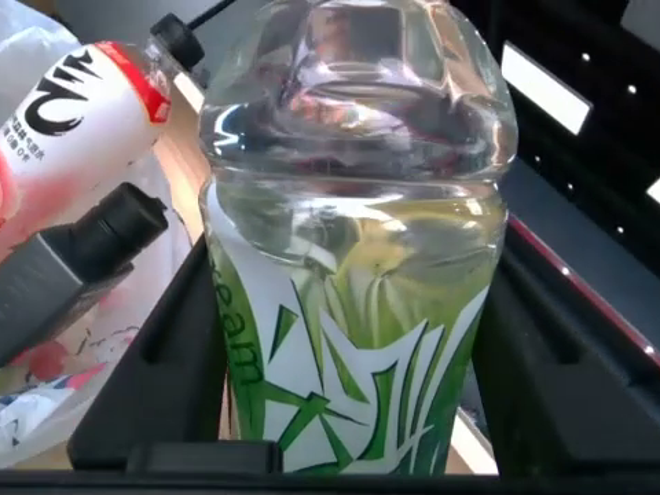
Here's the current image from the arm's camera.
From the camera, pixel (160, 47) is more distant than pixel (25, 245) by 5 cm.
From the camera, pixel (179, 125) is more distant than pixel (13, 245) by 41 cm.
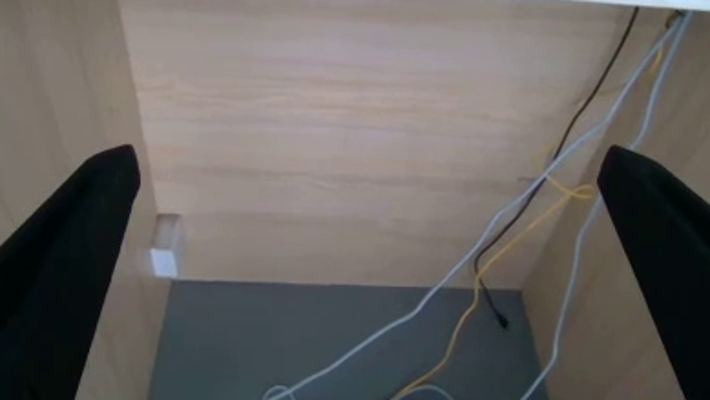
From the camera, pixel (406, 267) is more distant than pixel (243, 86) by 36 cm.
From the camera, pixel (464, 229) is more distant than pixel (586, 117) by 20 cm.
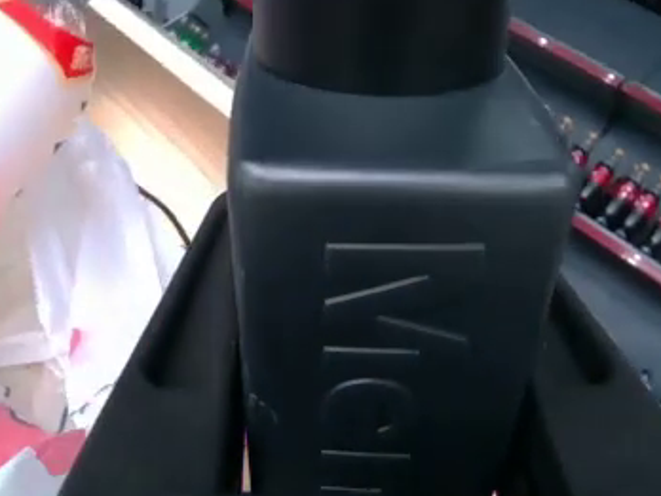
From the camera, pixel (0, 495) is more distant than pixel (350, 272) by 12 cm.
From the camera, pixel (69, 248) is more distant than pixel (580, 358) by 24 cm.
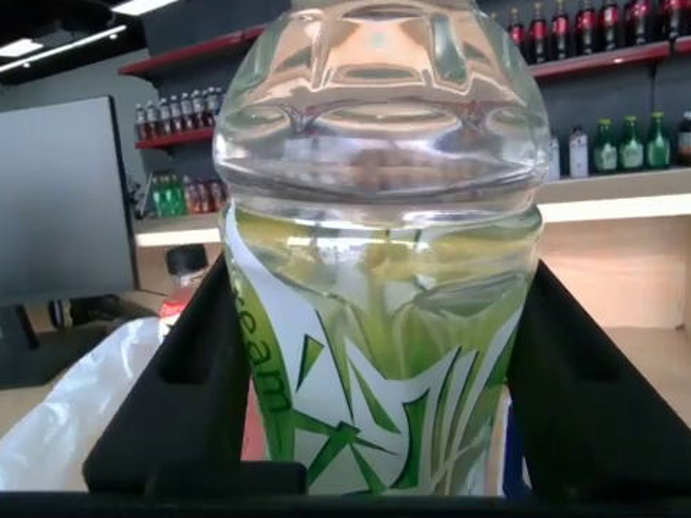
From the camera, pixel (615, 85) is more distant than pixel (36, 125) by 114 cm.
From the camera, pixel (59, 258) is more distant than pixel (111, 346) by 34 cm.
